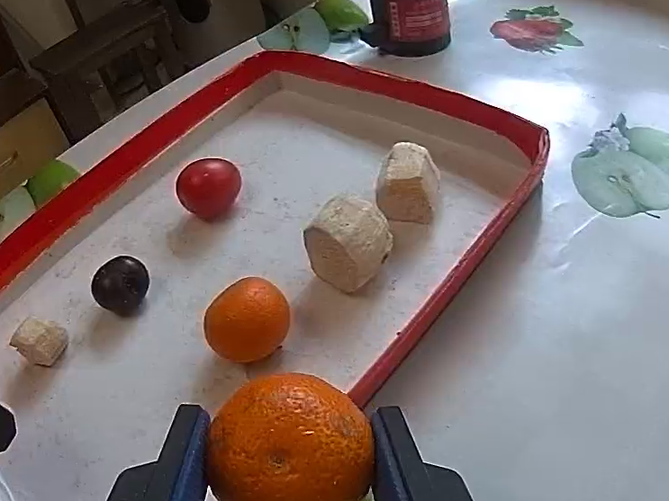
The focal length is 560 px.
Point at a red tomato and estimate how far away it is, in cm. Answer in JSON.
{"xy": [208, 184], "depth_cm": 27.7}
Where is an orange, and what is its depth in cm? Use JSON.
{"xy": [288, 444], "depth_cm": 10.3}
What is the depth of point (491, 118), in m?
0.264
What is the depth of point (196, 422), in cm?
11.4
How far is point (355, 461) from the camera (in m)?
0.106
